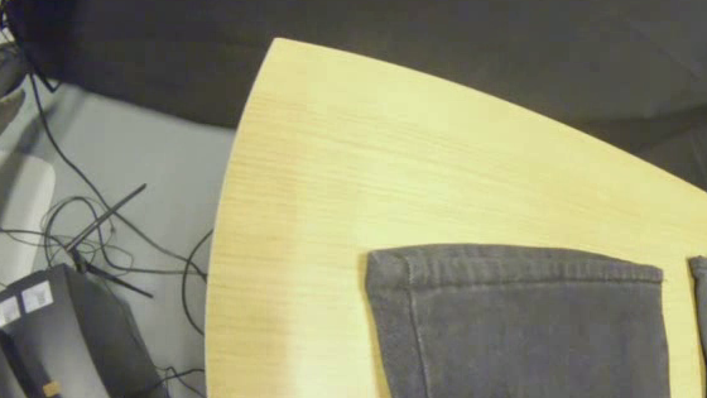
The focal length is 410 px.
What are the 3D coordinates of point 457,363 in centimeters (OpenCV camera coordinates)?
(4.8, 9.2, 17.7)

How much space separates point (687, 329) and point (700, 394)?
0.073 metres

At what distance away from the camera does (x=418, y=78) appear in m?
0.281

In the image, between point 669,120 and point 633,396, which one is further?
point 669,120

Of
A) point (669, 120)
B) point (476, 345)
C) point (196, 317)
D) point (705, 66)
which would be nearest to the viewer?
point (476, 345)

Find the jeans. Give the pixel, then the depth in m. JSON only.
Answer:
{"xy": [514, 393], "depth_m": 0.174}

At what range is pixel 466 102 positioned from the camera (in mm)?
281

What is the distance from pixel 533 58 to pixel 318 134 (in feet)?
2.559

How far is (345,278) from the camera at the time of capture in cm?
20.3

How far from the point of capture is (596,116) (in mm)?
957

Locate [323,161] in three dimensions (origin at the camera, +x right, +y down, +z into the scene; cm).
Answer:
(-1.8, -2.5, 23.2)

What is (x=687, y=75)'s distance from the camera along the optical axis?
0.698m

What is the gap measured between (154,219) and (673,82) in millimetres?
1595

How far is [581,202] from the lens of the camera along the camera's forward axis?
0.265 meters

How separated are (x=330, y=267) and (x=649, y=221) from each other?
278 mm

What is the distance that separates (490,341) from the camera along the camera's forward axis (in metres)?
0.186

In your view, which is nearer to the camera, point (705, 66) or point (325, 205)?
point (325, 205)

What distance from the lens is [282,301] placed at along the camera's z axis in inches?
7.52

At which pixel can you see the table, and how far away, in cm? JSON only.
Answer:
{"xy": [299, 178], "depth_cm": 22.4}
